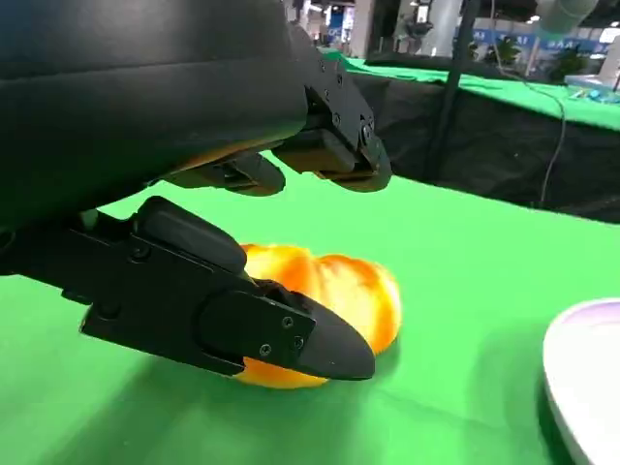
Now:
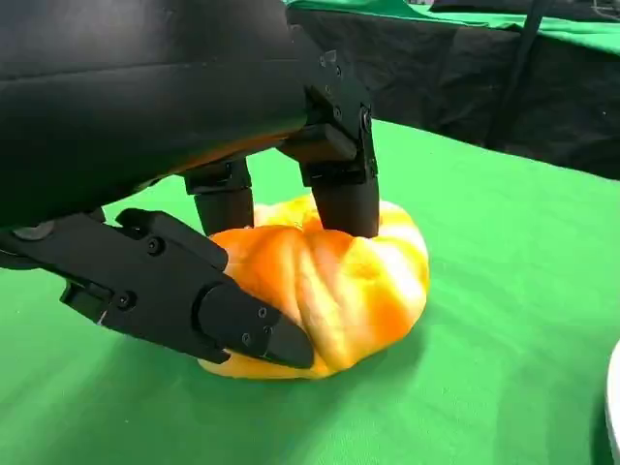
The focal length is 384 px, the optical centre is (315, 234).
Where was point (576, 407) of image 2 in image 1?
[524, 390]
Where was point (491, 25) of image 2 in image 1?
[419, 79]
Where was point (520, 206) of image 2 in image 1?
[460, 234]
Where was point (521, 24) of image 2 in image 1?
[444, 79]
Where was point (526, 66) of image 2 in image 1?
[450, 114]
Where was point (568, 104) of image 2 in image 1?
[486, 147]
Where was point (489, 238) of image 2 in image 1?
[439, 262]
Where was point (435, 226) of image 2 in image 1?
[393, 253]
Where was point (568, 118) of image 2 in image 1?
[487, 159]
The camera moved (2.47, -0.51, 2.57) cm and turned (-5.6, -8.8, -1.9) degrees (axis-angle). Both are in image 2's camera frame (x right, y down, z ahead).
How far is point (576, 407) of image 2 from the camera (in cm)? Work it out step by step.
Same point in image 1: (524, 390)
Lens distortion: small
With the camera's turn undone = (524, 390) rotated by (5.6, 8.8, 1.9) degrees = (593, 369)
Disparity in y = 369 − 407 = -38 px
Pixels from centre = 369 − 234 = 135 px
Depth = (focal length × move down − pixels from centre × move ahead) / disparity = (384 × (-0.51) − 135 × 2.57) / (-38) = (-195.84 − 346.95) / (-38) = -542.79 / (-38) = 14.3 cm
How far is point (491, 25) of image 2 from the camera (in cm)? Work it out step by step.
Same point in image 1: (419, 79)
Lens distortion: small
With the camera's turn undone = (419, 79) rotated by (5.6, 8.8, 1.9) degrees = (499, 28)
Disparity in x = 499 − 491 = 8 px, too small to triangulate
Depth by eye ≈ 71.6 cm
